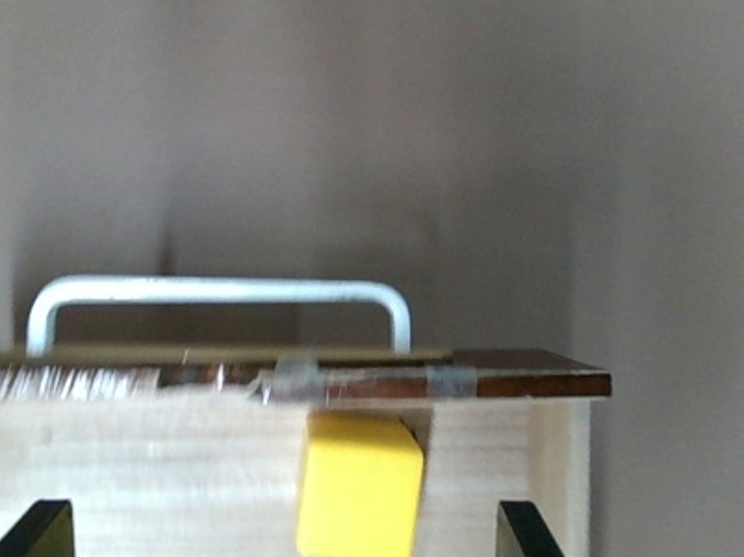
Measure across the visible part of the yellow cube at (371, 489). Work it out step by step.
True size ≈ 5.3 cm
Endpoints: (300, 483), (420, 494)
Size in pixels = √((420 − 300)² + (494 − 483)²) = 121 px
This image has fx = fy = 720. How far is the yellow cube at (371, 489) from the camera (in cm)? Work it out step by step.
Depth = focal length × true size ÷ size in pixels = 720 × 5.3 ÷ 121 = 31.5 cm
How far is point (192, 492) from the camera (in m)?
0.349
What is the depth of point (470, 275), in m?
0.472
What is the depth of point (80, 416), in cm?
34.3
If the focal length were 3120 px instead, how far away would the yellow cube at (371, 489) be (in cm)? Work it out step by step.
Depth = focal length × true size ÷ size in pixels = 3120 × 5.3 ÷ 121 = 136.7 cm
